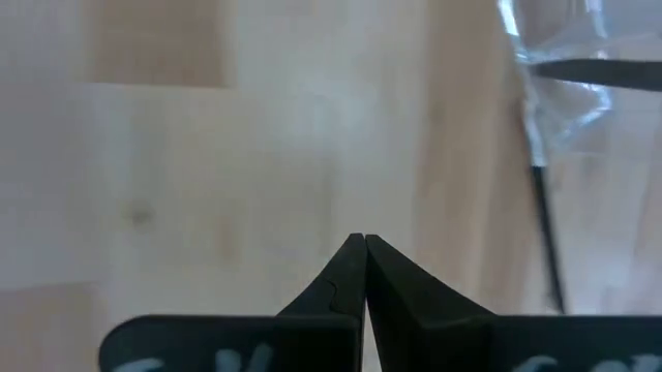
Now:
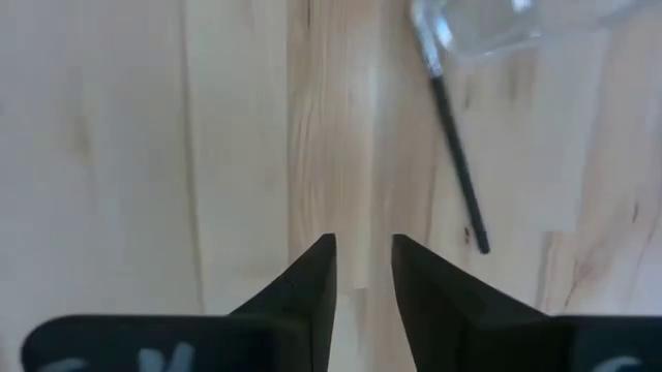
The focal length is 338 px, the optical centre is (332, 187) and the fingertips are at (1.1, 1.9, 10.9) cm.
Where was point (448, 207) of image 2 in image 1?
[535, 272]
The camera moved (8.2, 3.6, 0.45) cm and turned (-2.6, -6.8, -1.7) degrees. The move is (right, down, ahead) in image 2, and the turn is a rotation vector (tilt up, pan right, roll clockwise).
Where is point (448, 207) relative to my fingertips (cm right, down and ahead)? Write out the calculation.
Match in image 1: (535, 272)
Lens distortion: small
With the camera's turn undone = (535, 272) rotated by (2.6, 6.8, 1.7) degrees = (589, 269)
Disparity in x = 589 - 448 = 141 px
Pixels from centre = 589 - 332 = 257 px
Depth = (focal length * move right - pixels from centre * move ahead) / disparity = (338 * 8.2 - 257 * 0.45) / 141 = (2771.6 - 115.65) / 141 = 2655.95 / 141 = 18.8 cm
Right of the camera = (x - centre x) * depth / focal length = (448 - 332) * 18.8 / 338 = 6.5 cm
Down from the camera = (y - centre y) * depth / focal length = (207 - 187) * 18.8 / 338 = 1.1 cm
From the fingertips = (right, down, depth) - fingertips = (6.5, 1.1, 18.8) - (1.1, 1.9, 10.9) = (5.4, -0.8, 7.9) cm
Between the fingers? no
